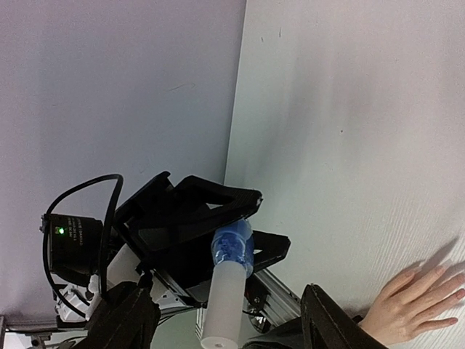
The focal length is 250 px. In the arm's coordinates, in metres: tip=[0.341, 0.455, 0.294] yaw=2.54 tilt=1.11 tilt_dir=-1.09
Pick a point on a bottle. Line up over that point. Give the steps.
Bottle: at (233, 240)
Where the gripper would land: (225, 302)
Error right in the picture ≈ -0.030 m (measured parallel to the ground, though from here the point appears right of the landing spot)
Error up in the picture ≈ 0.016 m
Picture right, in the arm's axes = (cos(yaw), sin(yaw)) = (cos(2.54), sin(2.54)) = (-0.824, 0.566)
Picture up, in the arm's axes = (-sin(yaw), cos(yaw)) = (-0.566, -0.824)
Move = error right × picture right + error up × picture up = -0.030 × (-0.824, 0.566) + 0.016 × (-0.566, -0.824) = (0.016, -0.030) m
Goal = tip + move = (0.341, 0.455) + (0.016, -0.030) = (0.357, 0.425) m
Length of the move = √(0.016² + (-0.030)²) = 0.034 m
Already lined up (within 0.02 m)? 0.034 ≥ 0.02, so no
